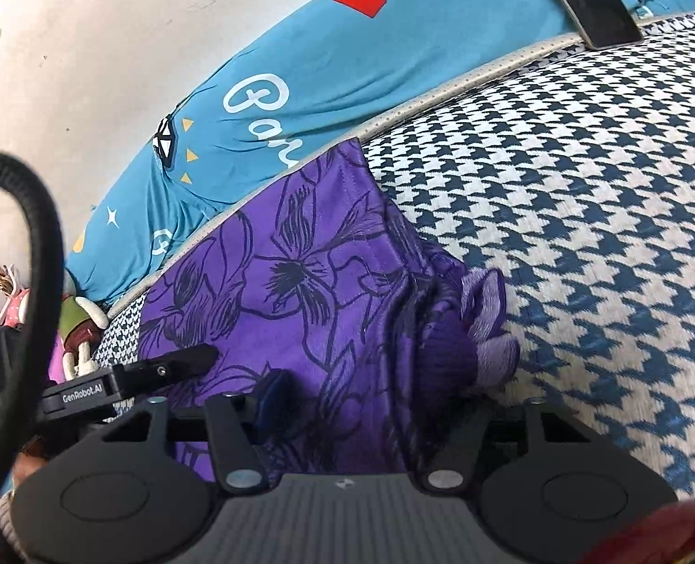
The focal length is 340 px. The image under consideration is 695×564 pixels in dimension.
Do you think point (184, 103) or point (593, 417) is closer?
point (593, 417)

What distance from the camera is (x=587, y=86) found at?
0.627 feet

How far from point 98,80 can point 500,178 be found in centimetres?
63.7

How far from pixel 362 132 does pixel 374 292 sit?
0.238 meters

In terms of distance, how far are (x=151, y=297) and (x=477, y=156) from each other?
28.3 cm

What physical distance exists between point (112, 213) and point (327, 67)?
17.65 inches

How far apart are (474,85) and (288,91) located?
0.204 m

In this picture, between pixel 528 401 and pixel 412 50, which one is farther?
pixel 412 50

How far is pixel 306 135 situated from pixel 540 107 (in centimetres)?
25.9

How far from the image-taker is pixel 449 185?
0.220 metres

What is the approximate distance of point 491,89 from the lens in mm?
267

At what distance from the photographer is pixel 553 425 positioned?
0.071m

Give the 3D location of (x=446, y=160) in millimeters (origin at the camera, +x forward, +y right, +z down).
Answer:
(237, 74, -91)

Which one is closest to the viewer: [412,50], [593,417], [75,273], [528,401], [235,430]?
[235,430]

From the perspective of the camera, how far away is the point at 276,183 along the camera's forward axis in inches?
9.13

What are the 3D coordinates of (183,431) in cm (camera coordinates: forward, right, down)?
(7.9, -4.4, 4.0)

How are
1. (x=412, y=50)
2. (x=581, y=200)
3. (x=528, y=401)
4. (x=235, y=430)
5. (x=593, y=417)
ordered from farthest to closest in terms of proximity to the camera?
(x=412, y=50) → (x=581, y=200) → (x=528, y=401) → (x=593, y=417) → (x=235, y=430)

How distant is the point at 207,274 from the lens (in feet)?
0.799

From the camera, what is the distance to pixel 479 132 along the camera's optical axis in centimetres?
23.6

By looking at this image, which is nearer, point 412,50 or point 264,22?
point 412,50

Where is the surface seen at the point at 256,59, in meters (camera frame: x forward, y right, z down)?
(0.334, -0.105, -0.264)

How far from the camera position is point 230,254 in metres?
0.236

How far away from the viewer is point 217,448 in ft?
0.210
